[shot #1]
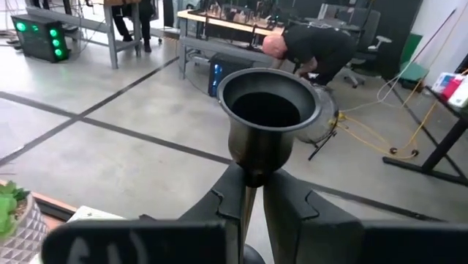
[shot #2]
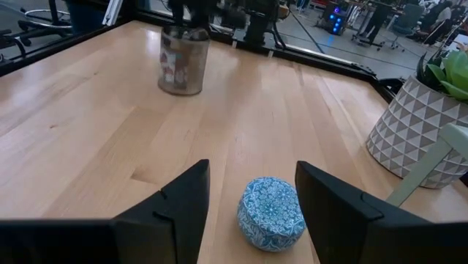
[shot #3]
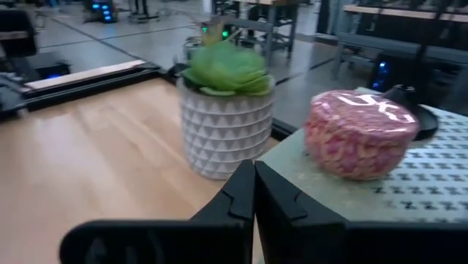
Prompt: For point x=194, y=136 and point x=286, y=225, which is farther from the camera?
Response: point x=194, y=136

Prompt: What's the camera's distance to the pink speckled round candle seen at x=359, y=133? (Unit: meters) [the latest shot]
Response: 0.13 metres

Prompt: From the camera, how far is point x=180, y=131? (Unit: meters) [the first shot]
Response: 2.25 metres

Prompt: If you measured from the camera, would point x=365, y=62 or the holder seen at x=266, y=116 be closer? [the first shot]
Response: the holder seen at x=266, y=116

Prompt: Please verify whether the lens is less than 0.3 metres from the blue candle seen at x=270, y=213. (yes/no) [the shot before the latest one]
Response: yes

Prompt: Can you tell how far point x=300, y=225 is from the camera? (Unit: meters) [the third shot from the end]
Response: 0.06 metres

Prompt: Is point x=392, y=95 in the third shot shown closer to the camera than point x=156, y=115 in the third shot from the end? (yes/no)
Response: yes

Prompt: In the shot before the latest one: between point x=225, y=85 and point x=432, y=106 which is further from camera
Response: point x=225, y=85

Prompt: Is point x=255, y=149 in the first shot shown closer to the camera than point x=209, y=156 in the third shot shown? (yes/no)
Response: yes

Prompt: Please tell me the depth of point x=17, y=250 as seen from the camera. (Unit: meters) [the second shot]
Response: 0.03 metres

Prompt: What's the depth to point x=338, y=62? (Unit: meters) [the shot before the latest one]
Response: 0.73 metres

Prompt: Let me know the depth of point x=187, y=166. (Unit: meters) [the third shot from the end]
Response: 1.89 metres

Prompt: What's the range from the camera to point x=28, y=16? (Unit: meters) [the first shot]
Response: 2.90 metres

